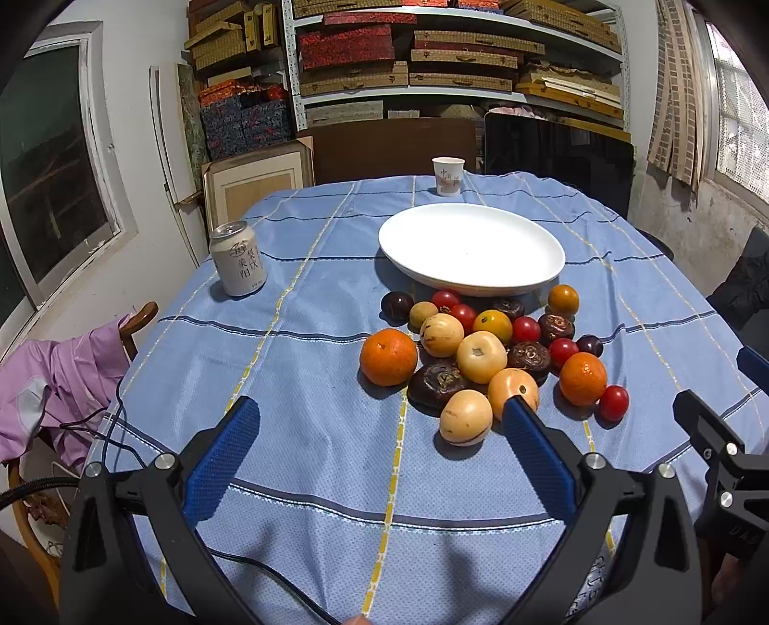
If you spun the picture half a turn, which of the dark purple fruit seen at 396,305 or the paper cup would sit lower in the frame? The paper cup
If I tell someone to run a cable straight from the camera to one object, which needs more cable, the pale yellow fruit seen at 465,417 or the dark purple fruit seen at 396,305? The dark purple fruit
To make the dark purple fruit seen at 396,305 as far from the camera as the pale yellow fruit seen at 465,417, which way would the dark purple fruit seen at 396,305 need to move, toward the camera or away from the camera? Toward the camera
